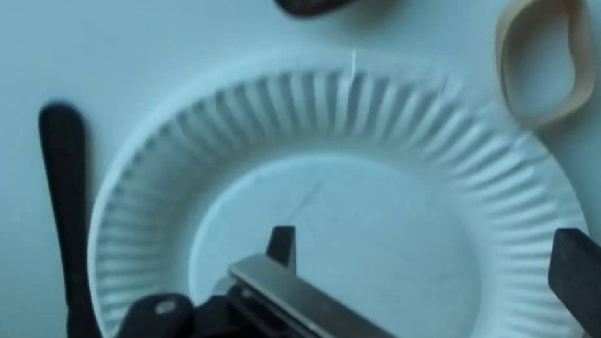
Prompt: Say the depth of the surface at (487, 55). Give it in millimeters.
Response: 175

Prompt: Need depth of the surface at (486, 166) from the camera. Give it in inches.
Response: 7.5

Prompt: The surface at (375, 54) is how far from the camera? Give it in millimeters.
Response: 181

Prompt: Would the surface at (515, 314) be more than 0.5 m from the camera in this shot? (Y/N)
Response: N

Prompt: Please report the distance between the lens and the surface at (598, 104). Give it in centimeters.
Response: 17.6

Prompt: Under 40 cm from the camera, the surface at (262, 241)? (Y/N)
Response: Y

